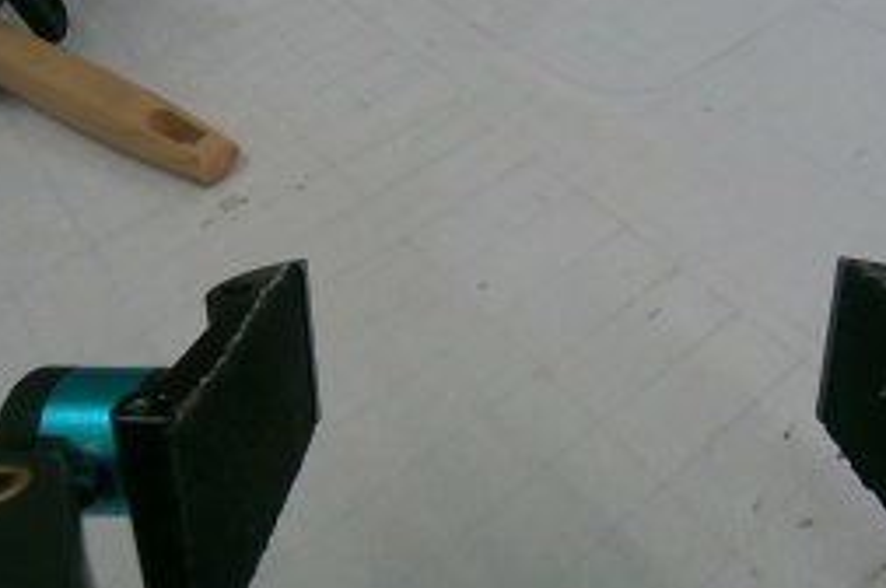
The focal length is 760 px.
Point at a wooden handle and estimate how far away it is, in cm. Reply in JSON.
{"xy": [85, 96], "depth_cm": 24.4}
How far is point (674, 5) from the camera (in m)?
0.28
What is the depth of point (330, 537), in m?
0.16
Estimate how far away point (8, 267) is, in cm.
21.9
